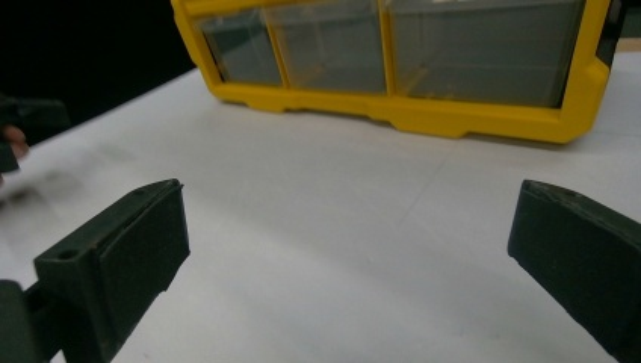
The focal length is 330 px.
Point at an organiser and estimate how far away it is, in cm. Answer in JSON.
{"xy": [424, 114], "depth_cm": 25.5}
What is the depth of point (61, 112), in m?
0.322
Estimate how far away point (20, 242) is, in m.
0.267
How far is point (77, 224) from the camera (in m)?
0.266
